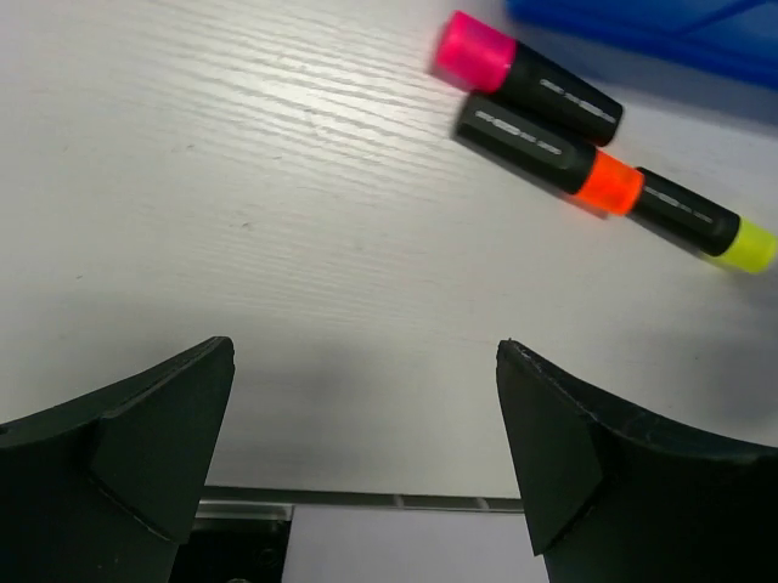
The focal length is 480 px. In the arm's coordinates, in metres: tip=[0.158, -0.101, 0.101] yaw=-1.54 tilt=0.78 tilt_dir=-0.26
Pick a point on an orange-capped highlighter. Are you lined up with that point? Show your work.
Orange-capped highlighter: at (525, 140)
Where the gripper would land if lowered straight down: (318, 303)
Error right in the image: about 0.101 m
Error up in the image: about 0.080 m
Image right, in the arm's axes = (cos(yaw), sin(yaw)) = (cos(-1.54), sin(-1.54)) = (0.031, -1.000)
Image up, in the arm's axes = (-sin(yaw), cos(yaw)) = (1.000, 0.031)
Move = error right * image right + error up * image up = 0.101 * (0.031, -1.000) + 0.080 * (1.000, 0.031) = (0.083, -0.099) m
New position = tip + move = (0.158, -0.101) + (0.083, -0.099) = (0.241, -0.200) m
Length of the move = sqrt(0.083^2 + (-0.099)^2) = 0.129 m
Lined up (within 0.02 m)? 0.129 >= 0.02, so no
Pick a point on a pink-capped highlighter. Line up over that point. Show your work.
Pink-capped highlighter: at (490, 61)
Where the gripper would land if lowered straight down: (318, 303)
Error right in the image: about 0.079 m
Error up in the image: about 0.115 m
Image right, in the arm's axes = (cos(yaw), sin(yaw)) = (cos(-1.54), sin(-1.54)) = (0.031, -1.000)
Image up, in the arm's axes = (-sin(yaw), cos(yaw)) = (1.000, 0.031)
Move = error right * image right + error up * image up = 0.079 * (0.031, -1.000) + 0.115 * (1.000, 0.031) = (0.117, -0.075) m
New position = tip + move = (0.158, -0.101) + (0.117, -0.075) = (0.275, -0.176) m
Length of the move = sqrt(0.117^2 + (-0.075)^2) = 0.139 m
Lined up before the move (within 0.02 m)? 0.139 >= 0.02, so no
